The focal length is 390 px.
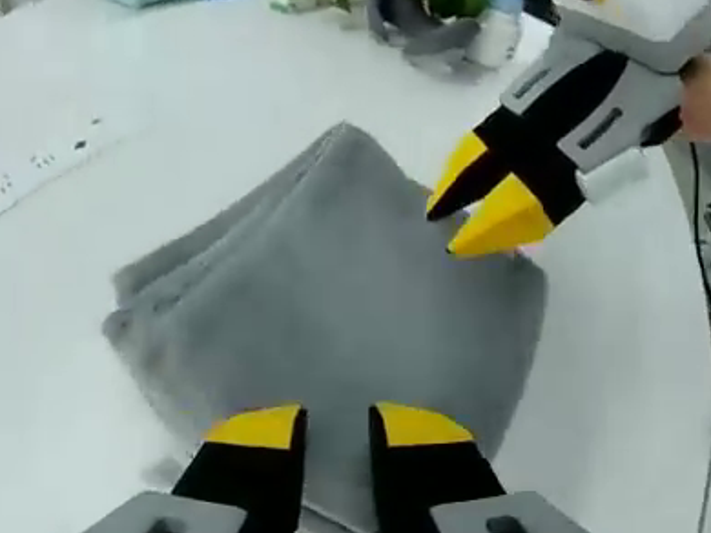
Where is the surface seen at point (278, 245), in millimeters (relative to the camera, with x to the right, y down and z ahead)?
(-37, -10, 181)

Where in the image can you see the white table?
(4, 371)

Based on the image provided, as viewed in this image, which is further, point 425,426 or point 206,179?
point 206,179

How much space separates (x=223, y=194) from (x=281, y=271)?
96 mm

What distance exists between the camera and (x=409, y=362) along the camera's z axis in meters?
0.171

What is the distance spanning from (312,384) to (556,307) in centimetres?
18.7

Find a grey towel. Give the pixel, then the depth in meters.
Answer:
[332, 298], 0.176 meters

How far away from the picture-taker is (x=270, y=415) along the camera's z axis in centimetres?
10.1

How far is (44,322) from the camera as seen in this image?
0.504ft

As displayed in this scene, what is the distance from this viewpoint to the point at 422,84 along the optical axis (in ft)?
1.382

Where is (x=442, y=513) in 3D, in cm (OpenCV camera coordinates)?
(1.5, 4.5, 5.8)

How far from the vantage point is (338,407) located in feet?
0.476

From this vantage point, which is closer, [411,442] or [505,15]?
[411,442]

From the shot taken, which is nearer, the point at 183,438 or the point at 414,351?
the point at 183,438

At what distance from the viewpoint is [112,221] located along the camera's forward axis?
203 millimetres

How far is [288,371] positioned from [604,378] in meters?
0.210

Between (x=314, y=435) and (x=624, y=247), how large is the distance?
35.6cm

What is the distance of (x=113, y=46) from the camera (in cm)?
34.0

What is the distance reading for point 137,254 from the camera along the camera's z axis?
196 mm
